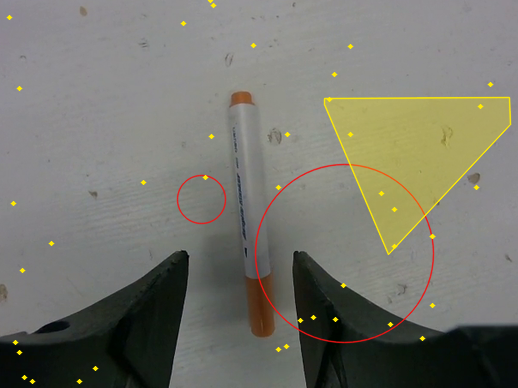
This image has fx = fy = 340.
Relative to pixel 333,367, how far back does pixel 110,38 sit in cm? 9.9 centimeters
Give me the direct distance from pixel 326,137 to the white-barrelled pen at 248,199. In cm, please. 5.1 centimeters
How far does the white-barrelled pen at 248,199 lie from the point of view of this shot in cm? 17.3 centimeters
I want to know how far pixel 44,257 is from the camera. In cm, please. 17.3 centimeters
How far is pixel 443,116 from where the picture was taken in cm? 17.3 centimeters
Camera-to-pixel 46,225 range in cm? 17.3 centimeters
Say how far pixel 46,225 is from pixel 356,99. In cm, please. 17.3 centimeters
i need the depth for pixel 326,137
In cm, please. 17.3 centimeters
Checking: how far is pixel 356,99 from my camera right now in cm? 17.3 centimeters
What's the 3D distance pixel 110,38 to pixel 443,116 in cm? 17.7 centimeters
